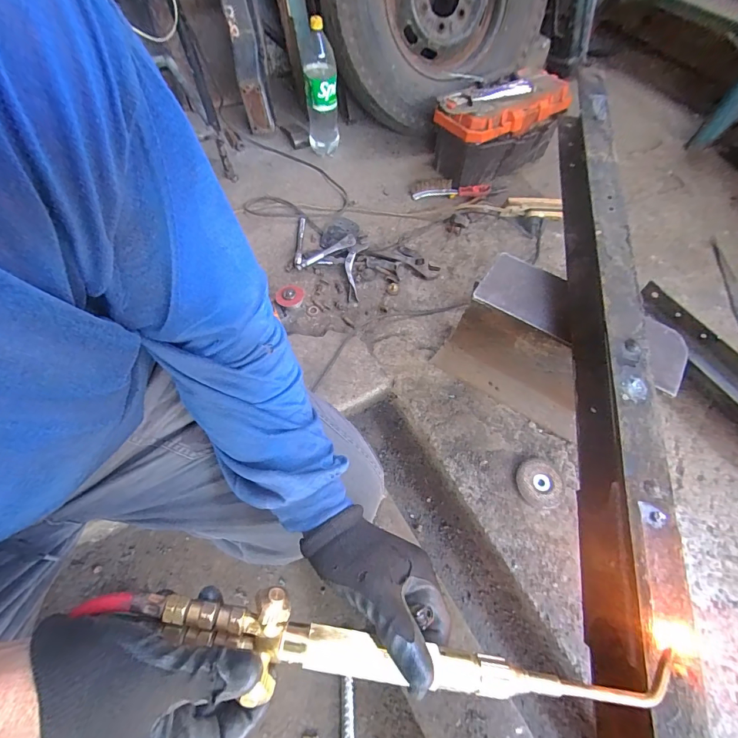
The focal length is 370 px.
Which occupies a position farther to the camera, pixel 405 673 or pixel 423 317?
pixel 423 317

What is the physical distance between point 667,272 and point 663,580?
0.959 metres

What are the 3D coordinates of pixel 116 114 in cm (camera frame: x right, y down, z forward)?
(-12.2, -12.2, 17.8)

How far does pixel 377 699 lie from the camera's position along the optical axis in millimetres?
642

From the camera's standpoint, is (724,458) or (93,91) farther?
(724,458)

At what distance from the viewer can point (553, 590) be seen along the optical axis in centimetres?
62.1

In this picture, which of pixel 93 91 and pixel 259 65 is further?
pixel 259 65

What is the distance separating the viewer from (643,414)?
1.383 ft

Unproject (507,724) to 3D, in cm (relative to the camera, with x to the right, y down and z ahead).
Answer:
(19.2, 49.2, 51.2)

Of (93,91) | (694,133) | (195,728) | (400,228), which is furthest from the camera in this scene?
(694,133)

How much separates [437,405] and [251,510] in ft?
1.538

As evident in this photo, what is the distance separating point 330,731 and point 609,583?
1.789 feet

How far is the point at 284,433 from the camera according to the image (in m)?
0.336

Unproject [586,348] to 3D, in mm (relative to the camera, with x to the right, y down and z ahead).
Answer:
(320, -30, 545)

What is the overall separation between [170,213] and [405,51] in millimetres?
1181

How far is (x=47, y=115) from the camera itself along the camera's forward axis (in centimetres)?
15.8

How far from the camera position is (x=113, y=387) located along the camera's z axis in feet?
0.971

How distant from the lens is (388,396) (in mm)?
878

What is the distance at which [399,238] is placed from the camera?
3.438ft

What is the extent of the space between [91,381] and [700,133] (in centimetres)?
197.4

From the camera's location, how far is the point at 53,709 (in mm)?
208

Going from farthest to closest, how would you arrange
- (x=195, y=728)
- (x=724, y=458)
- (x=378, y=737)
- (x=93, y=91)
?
1. (x=724, y=458)
2. (x=378, y=737)
3. (x=195, y=728)
4. (x=93, y=91)
